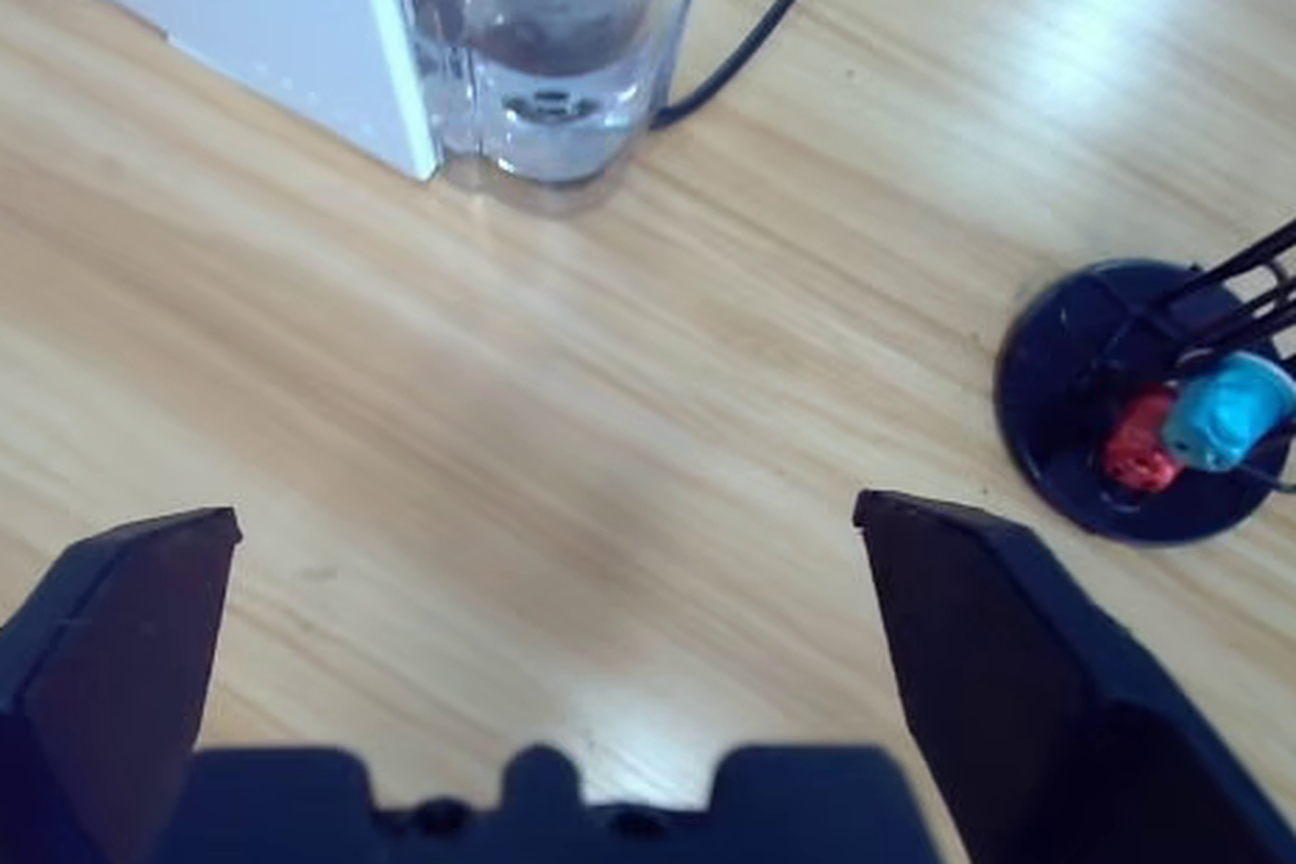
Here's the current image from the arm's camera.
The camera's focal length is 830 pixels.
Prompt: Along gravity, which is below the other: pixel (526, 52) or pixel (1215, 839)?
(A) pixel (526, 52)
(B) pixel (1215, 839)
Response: A

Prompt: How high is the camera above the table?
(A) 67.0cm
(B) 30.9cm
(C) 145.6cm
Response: B

